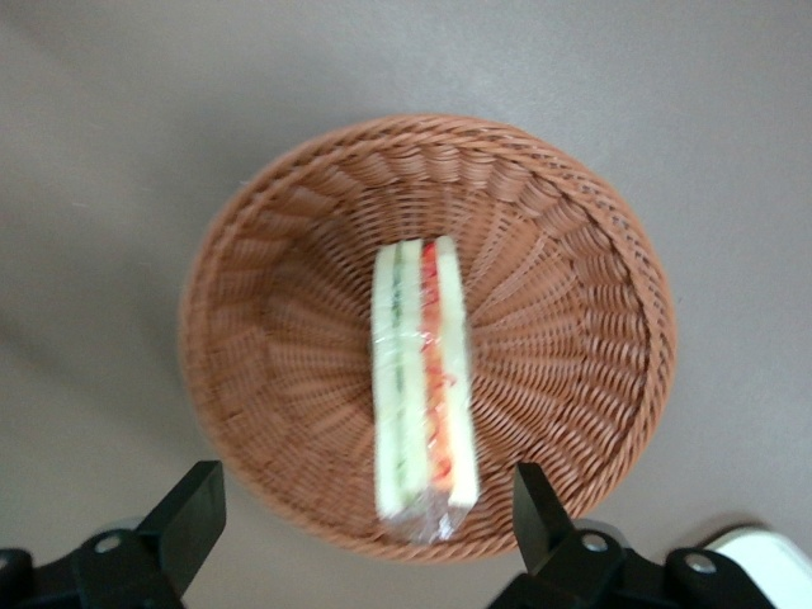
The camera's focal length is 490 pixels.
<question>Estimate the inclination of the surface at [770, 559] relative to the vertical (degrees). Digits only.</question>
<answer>88</answer>
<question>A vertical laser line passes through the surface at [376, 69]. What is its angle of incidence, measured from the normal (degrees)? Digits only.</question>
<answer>0</answer>
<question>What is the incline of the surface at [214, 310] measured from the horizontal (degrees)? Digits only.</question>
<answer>57</answer>
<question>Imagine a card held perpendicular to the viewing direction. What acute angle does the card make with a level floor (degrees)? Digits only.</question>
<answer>19</answer>
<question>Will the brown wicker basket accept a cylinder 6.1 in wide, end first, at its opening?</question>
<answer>yes</answer>
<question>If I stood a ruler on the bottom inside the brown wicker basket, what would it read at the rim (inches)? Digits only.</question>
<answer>1.8</answer>
